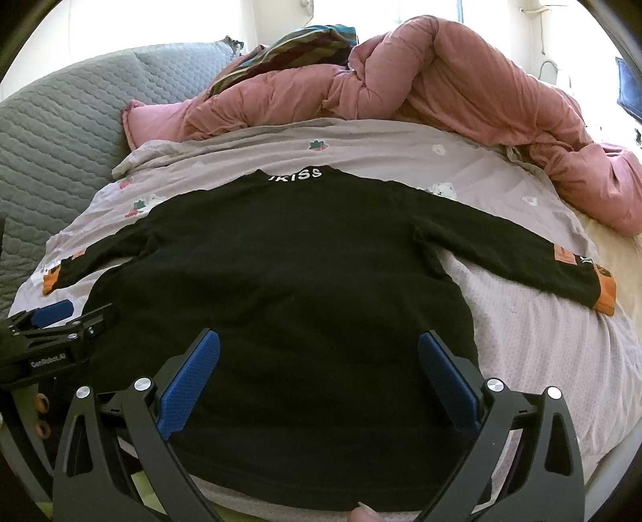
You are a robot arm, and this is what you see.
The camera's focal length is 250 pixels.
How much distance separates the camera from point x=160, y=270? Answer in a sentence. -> I'd estimate 242 millimeters.
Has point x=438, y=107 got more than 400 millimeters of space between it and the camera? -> yes
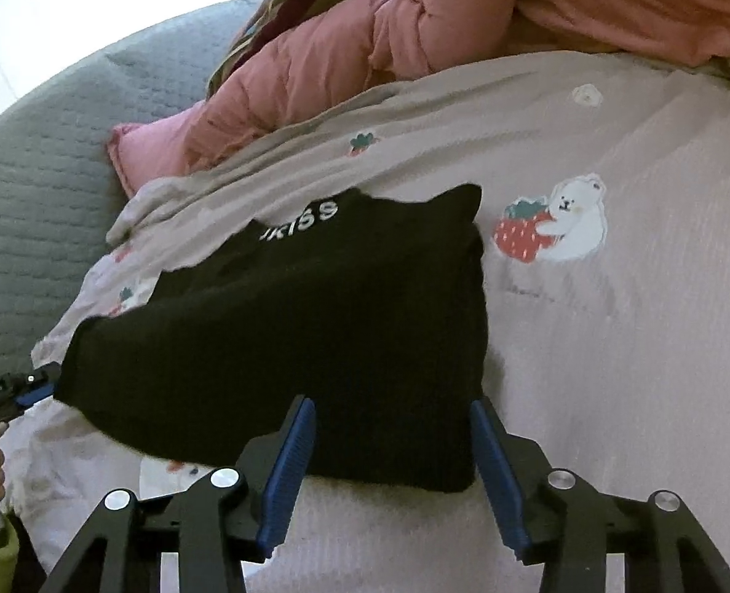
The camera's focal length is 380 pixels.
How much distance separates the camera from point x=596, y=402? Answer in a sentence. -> I'd estimate 136 millimeters.
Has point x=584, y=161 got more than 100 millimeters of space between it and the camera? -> yes
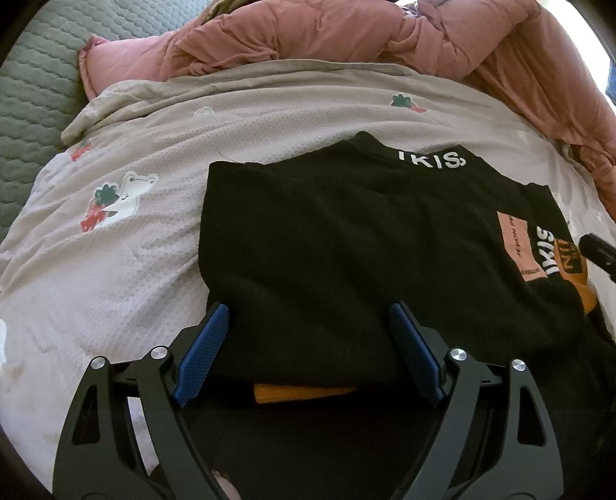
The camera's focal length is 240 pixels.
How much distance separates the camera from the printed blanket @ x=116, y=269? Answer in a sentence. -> I'd estimate 139 millimeters.
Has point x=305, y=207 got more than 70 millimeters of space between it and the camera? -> yes
